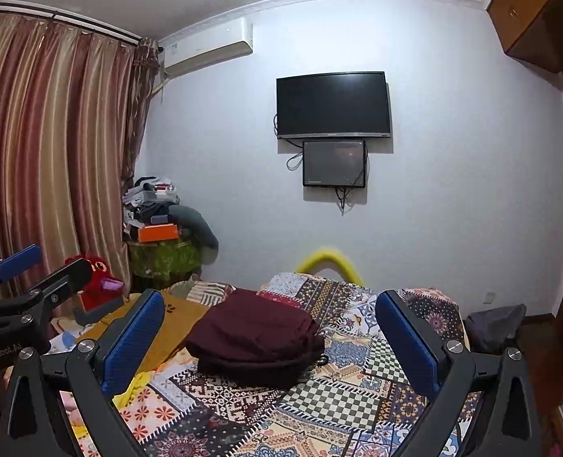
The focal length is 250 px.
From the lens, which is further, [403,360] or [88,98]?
[88,98]

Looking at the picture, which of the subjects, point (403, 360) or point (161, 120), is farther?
point (161, 120)

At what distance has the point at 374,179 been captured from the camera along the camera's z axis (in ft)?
4.778

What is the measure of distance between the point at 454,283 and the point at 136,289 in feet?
7.667

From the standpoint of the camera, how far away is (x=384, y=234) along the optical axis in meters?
1.493

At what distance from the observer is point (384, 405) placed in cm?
40.2

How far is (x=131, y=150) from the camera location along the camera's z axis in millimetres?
1841

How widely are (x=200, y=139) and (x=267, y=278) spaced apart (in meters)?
1.196

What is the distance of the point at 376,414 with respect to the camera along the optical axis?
379 millimetres

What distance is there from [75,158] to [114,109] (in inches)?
21.75

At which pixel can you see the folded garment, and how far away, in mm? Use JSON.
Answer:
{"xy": [255, 336], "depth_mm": 468}

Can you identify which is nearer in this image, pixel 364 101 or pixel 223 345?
pixel 223 345

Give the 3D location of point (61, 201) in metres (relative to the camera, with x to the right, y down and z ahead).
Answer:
(-1.453, -0.170, 1.172)

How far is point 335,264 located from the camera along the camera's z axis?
160.6 centimetres

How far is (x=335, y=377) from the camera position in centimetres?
48.7

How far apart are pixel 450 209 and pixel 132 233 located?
2158 mm

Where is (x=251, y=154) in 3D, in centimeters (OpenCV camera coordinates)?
(-20.8, -51.8, 169.5)

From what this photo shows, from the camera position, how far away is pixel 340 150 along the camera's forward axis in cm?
142.6
